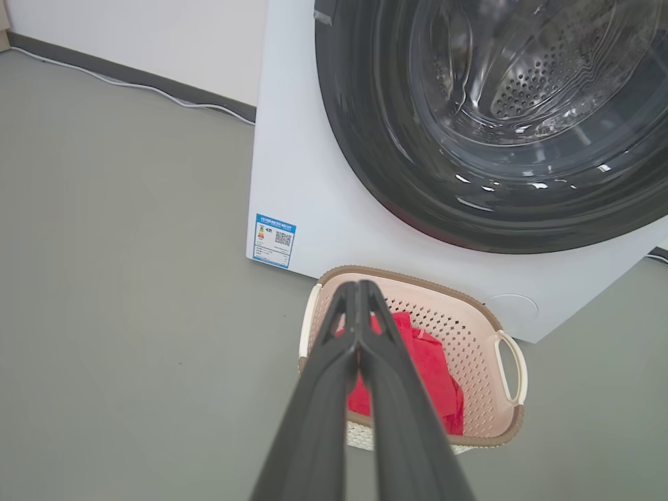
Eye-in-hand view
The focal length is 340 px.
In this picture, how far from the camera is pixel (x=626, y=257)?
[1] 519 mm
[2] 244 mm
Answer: 1
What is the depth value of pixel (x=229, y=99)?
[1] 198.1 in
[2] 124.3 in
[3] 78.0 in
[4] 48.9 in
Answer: 4
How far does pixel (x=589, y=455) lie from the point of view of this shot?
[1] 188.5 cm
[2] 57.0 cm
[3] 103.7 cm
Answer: 2
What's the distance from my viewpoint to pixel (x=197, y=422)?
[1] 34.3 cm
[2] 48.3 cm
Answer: 2
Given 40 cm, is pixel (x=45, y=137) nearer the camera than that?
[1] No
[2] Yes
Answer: 1
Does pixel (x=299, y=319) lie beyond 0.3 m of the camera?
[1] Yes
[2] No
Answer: 1
